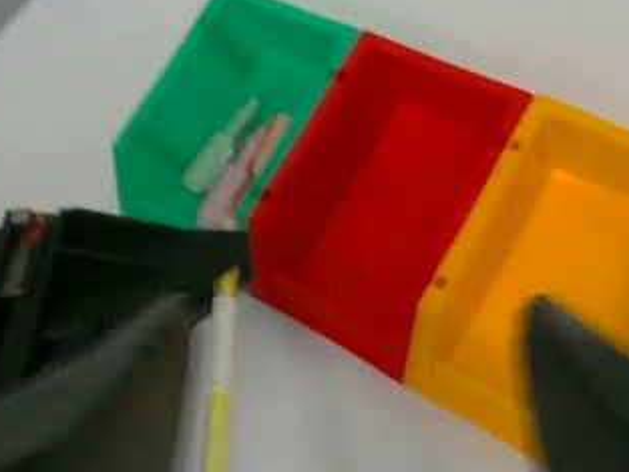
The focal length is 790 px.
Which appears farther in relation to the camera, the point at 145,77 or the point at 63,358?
the point at 145,77

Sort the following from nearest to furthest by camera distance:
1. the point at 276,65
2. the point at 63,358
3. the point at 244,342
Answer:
the point at 63,358, the point at 244,342, the point at 276,65

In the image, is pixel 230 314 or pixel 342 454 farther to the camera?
pixel 342 454

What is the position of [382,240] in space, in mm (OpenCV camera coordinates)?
(46, 2, 523)

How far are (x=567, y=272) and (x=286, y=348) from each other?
18.7cm

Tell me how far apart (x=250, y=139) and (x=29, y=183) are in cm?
20.2

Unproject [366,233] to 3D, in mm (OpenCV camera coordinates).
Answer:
(35, -2, 528)

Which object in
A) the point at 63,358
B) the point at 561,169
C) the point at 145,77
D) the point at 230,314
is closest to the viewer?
the point at 63,358

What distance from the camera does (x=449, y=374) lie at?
1.424 feet

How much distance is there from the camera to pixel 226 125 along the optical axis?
59.2cm

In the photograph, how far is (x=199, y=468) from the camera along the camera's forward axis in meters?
0.524

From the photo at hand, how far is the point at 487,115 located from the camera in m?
0.483

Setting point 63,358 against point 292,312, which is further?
point 292,312

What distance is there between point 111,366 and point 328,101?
0.388m

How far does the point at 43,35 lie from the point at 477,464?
51.9 cm

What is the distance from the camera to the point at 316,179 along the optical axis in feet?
1.651

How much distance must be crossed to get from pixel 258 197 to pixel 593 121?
199 millimetres

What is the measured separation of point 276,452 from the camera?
0.508 m

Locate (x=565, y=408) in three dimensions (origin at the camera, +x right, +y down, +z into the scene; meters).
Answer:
(0.038, 0.026, 0.118)

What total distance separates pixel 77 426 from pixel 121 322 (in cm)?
21.8

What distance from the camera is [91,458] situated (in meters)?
0.097

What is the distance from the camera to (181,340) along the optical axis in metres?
0.141

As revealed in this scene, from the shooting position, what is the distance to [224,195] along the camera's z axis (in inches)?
22.23
